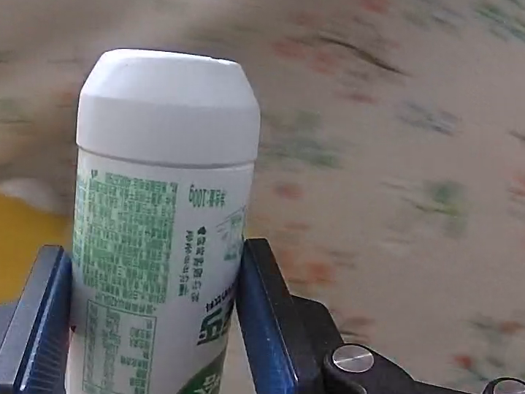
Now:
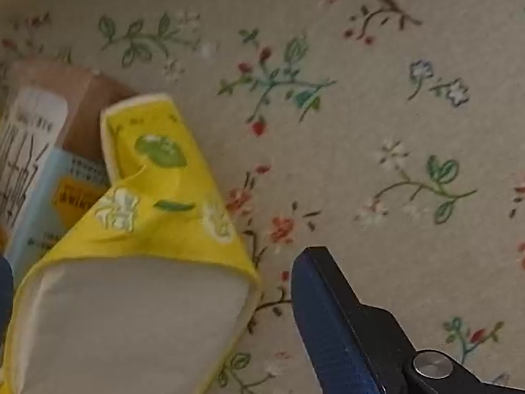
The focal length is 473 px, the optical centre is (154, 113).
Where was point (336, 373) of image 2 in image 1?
on the gripper
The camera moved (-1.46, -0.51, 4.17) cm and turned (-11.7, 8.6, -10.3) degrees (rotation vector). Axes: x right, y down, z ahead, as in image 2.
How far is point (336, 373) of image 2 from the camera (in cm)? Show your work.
Same point in image 1: it moves with the camera, so can't triangulate
Depth by eye ≈ 8.0 cm
